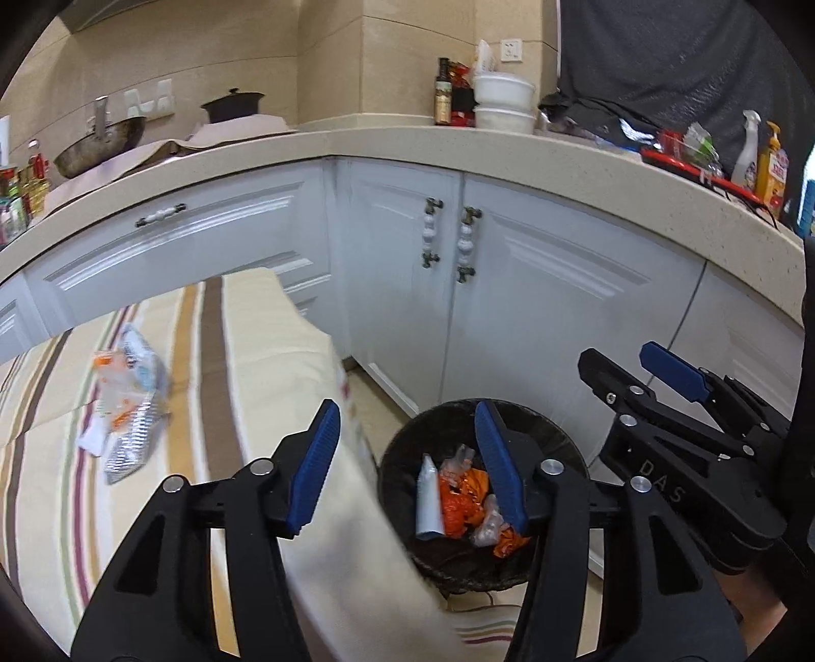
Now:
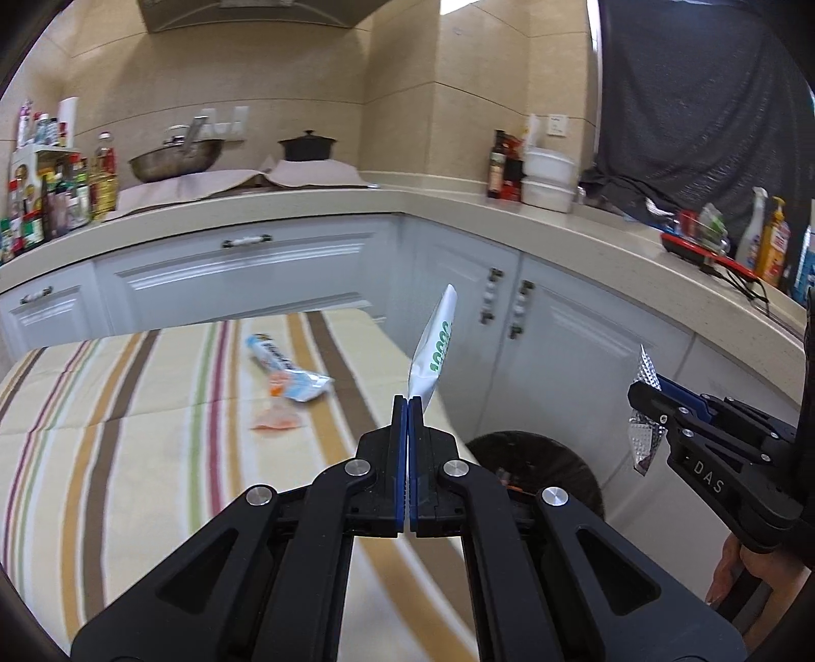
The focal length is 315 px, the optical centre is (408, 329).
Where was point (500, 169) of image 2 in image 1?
[448, 99]
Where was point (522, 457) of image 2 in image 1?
hidden
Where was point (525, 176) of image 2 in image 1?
[477, 104]
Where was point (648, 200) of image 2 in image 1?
[623, 121]
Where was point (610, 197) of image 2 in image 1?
[579, 121]
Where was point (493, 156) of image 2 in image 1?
[438, 85]
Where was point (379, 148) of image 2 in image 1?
[315, 97]
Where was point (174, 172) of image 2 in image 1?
[95, 161]
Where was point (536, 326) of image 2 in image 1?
[489, 264]
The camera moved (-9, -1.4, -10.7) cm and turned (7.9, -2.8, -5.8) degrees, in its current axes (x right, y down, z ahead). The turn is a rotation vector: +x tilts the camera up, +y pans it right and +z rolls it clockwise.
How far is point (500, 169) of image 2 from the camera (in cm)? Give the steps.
In image 1: (448, 99)
Lens distortion: too large to triangulate
Depth by eye ~ 87.1 cm
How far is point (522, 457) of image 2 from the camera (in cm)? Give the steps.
In image 1: hidden, so can't triangulate
Depth by eye ~ 52.5 cm
